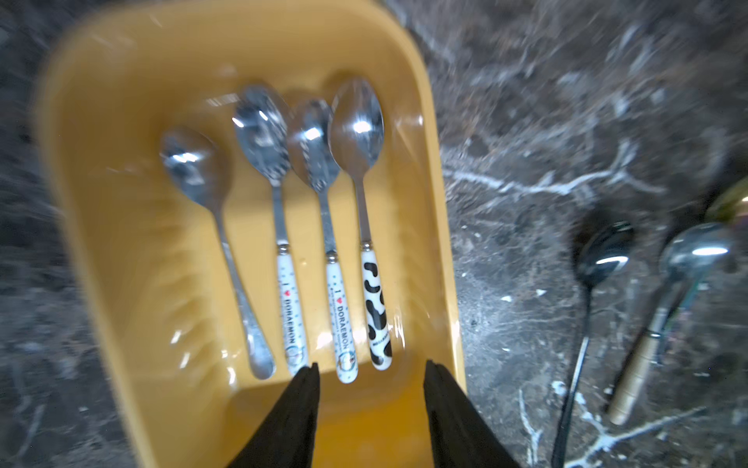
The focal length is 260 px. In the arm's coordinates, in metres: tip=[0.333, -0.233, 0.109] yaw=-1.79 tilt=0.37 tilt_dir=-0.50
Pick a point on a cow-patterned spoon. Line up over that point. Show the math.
Cow-patterned spoon: at (376, 307)
Where the gripper would land: (353, 286)
Gap right in the picture ≈ 0.015 m
Gap up in the picture ≈ -0.012 m
Picture right, in the arm's axes = (cos(yaw), sin(yaw)) = (cos(-1.79), sin(-1.79)) = (-0.217, -0.976)
Picture up, in the arm's axes = (-sin(yaw), cos(yaw)) = (0.976, -0.217)
Move = gap right · picture right + gap up · picture up = 0.015 · (-0.217, -0.976) + (-0.012) · (0.976, -0.217) = (-0.015, -0.012) m
Goal = tip + move = (0.333, -0.233) + (-0.015, -0.012) = (0.318, -0.245) m
Distance to move = √((-0.015)² + (-0.012)²) = 0.019 m
Lined up already (within 0.02 m)? 0.019 < 0.02, so yes
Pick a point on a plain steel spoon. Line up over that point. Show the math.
Plain steel spoon: at (232, 263)
Where the gripper would land: (353, 286)
Gap right in the picture ≈ -0.082 m
Gap up in the picture ≈ 0.020 m
Picture right, in the arm's axes = (cos(yaw), sin(yaw)) = (cos(-1.79), sin(-1.79)) = (-0.217, -0.976)
Picture up, in the arm's axes = (-sin(yaw), cos(yaw)) = (0.976, -0.217)
Move = gap right · picture right + gap up · picture up = -0.082 · (-0.217, -0.976) + 0.020 · (0.976, -0.217) = (0.037, 0.076) m
Goal = tip + move = (0.333, -0.233) + (0.037, 0.076) = (0.370, -0.157) m
Distance to move = √(0.037² + 0.076²) = 0.085 m
Lined up already (within 0.02 m)? 0.085 ≥ 0.02, so no
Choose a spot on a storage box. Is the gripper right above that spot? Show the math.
Storage box: at (142, 242)
Where the gripper would land: (353, 286)
Gap right in the picture ≈ -0.117 m
Gap up in the picture ≈ 0.038 m
Picture right, in the arm's axes = (cos(yaw), sin(yaw)) = (cos(-1.79), sin(-1.79)) = (-0.217, -0.976)
Picture up, in the arm's axes = (-sin(yaw), cos(yaw)) = (0.976, -0.217)
Move = gap right · picture right + gap up · picture up = -0.117 · (-0.217, -0.976) + 0.038 · (0.976, -0.217) = (0.062, 0.106) m
Goal = tip + move = (0.333, -0.233) + (0.062, 0.106) = (0.395, -0.127) m
Distance to move = √(0.062² + 0.106²) = 0.123 m
Lined up (within 0.02 m)? 0.123 ≥ 0.02, so no
